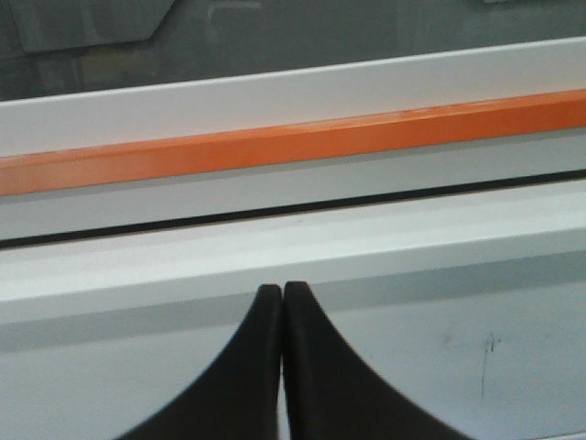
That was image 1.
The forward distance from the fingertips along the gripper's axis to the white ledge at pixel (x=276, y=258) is 6.5 inches.
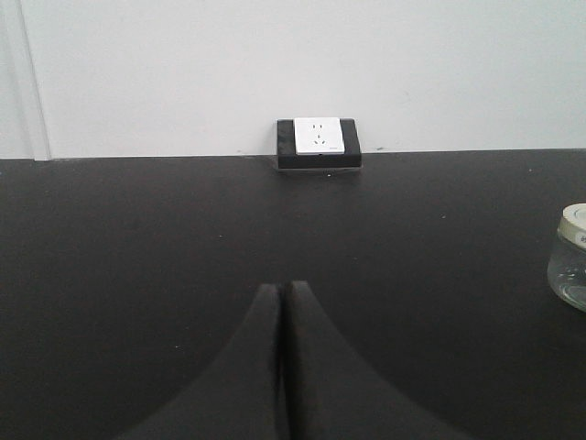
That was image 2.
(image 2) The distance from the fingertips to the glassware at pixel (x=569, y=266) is 14.8 inches.
